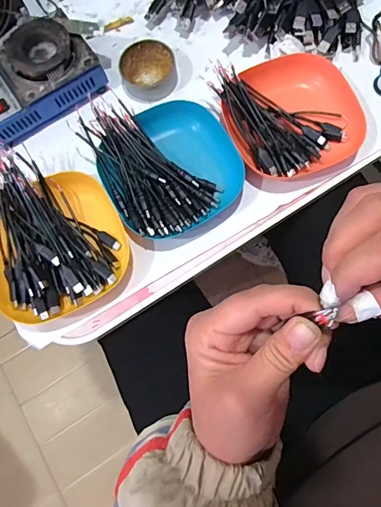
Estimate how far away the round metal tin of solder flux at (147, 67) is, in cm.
46.9
